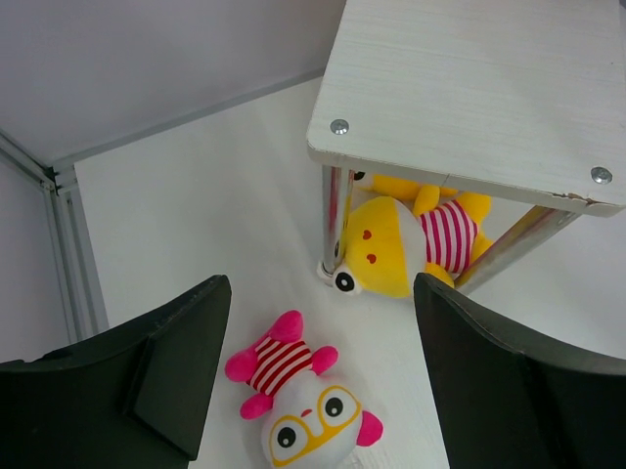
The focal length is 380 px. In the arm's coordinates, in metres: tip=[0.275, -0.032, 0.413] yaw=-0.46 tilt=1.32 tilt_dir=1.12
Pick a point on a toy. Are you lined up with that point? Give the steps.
Toy: pixel (316, 422)
Where the gripper would land, going straight down: (333, 375)
Gap right in the picture ≈ -0.019 m
Gap up in the picture ≈ -0.053 m
Picture right, in the arm's axes = (cos(yaw), sin(yaw)) = (cos(-0.46), sin(-0.46)) = (0.896, -0.444)
Picture up, in the arm's axes = (-sin(yaw), cos(yaw)) = (0.444, 0.896)
Move = gap right × picture right + gap up × picture up = -0.019 × (0.896, -0.444) + (-0.053) × (0.444, 0.896) = (-0.041, -0.039) m
New position = tip + move = (0.275, -0.032) + (-0.041, -0.039) = (0.234, -0.071) m
Length of the move = √((-0.041)² + (-0.039)²) = 0.057 m
Lined up (within 0.02 m)? 0.057 ≥ 0.02, so no
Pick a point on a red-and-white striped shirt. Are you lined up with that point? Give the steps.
Red-and-white striped shirt: pixel (281, 361)
Where the gripper would land, going straight down: (333, 375)
Gap right in the picture ≈ -0.061 m
Gap up in the picture ≈ 0.013 m
Picture right, in the arm's axes = (cos(yaw), sin(yaw)) = (cos(-0.46), sin(-0.46)) = (0.896, -0.444)
Picture up, in the arm's axes = (-sin(yaw), cos(yaw)) = (0.444, 0.896)
Move = gap right × picture right + gap up × picture up = -0.061 × (0.896, -0.444) + 0.013 × (0.444, 0.896) = (-0.049, 0.039) m
New position = tip + move = (0.275, -0.032) + (-0.049, 0.039) = (0.226, 0.007) m
Length of the move = √((-0.049)² + 0.039²) = 0.063 m
Lined up (within 0.02 m)? 0.063 ≥ 0.02, so no
